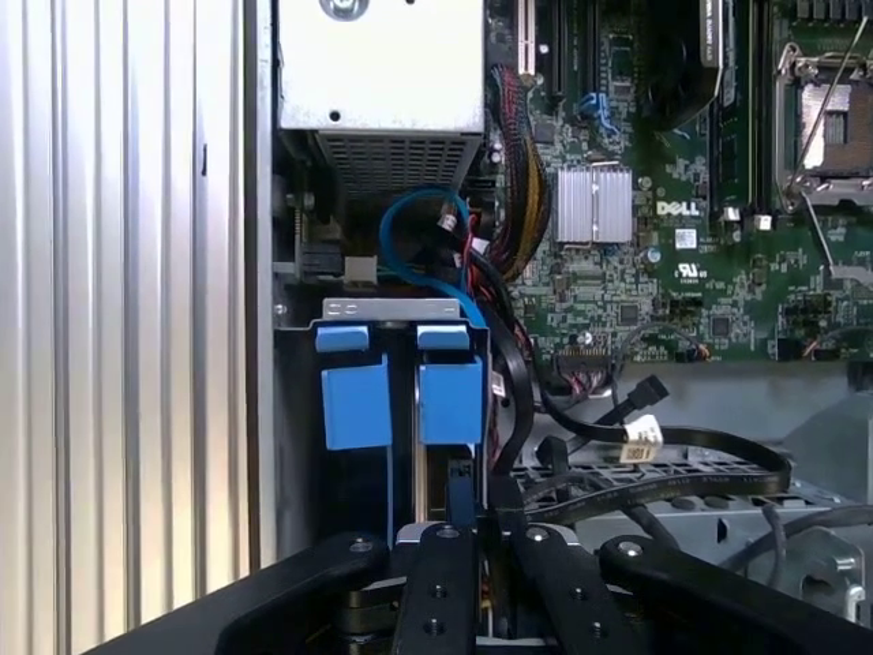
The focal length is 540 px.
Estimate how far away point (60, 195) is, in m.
0.312
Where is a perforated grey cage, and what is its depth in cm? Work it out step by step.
Position in the image: (379, 75)
Opposite edges: (280, 99), (483, 99)
Apparent size = 483 - 280 = 203 px
Real size ≈ 6.1 cm
Distance = focal length · real size / apparent size = 540 · 6.1 / 203 = 16.2 cm
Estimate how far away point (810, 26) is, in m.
0.320
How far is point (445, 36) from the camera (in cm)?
16.4
